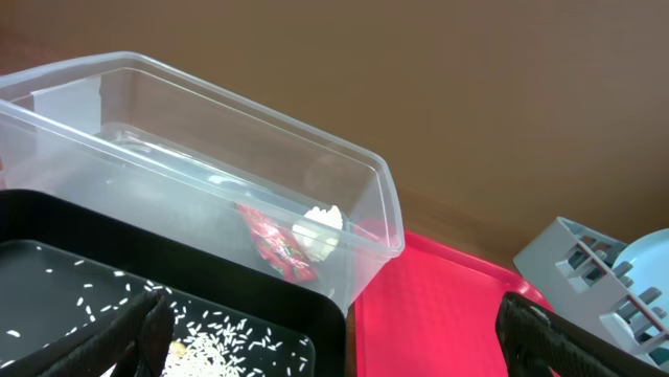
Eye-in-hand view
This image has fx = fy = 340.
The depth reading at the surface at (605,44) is 53.5 centimetres.
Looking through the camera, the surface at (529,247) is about 55.1 centimetres away.
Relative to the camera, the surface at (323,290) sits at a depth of 28.5 centimetres.
